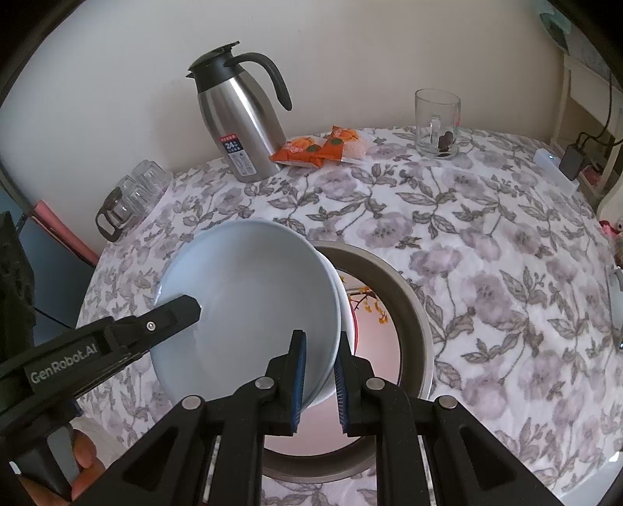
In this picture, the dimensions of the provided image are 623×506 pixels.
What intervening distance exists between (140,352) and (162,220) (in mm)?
510

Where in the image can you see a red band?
[356, 331]

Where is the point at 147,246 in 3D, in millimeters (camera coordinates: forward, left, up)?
(449, 386, 64)

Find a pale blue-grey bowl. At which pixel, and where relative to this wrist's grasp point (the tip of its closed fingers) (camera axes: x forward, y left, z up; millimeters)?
(249, 296), offset (22, 44, 22)

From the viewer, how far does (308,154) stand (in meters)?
0.385

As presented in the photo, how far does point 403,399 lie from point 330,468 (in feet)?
0.460

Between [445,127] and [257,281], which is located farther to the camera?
[445,127]

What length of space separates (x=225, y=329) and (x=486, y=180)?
0.423m

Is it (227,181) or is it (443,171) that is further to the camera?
(227,181)

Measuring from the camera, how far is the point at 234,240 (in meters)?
0.139

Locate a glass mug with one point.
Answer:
(436, 125)

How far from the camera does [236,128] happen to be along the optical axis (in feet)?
1.099

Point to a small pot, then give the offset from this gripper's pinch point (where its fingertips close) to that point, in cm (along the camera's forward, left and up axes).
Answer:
[117,209], offset (34.4, 54.9, 21.6)

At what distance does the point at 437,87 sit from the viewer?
0.344 metres

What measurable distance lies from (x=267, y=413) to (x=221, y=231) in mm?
105

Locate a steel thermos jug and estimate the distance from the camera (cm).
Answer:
(241, 125), 33.3 cm

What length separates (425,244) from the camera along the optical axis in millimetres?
282

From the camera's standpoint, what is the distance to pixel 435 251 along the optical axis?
0.274m

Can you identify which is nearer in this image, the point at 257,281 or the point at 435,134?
the point at 257,281

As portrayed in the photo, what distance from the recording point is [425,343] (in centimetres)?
17.4

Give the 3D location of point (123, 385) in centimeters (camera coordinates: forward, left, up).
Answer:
(29.2, 34.6, -20.1)

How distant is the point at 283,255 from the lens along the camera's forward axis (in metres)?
0.131
